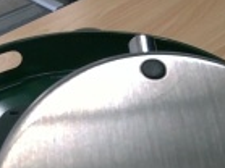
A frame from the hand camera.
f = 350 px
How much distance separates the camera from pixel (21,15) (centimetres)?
That's 188.4 cm.
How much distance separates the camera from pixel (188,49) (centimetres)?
That's 31.2 cm.
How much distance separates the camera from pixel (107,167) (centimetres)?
That's 6.6 cm.
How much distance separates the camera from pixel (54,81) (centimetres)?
That's 35.2 cm.
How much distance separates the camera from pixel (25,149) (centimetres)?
That's 6.9 cm.
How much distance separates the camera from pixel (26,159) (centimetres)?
That's 6.8 cm.
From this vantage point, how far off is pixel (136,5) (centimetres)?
Estimated at 48.6 cm.
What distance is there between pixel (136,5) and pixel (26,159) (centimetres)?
Around 43.8 cm.
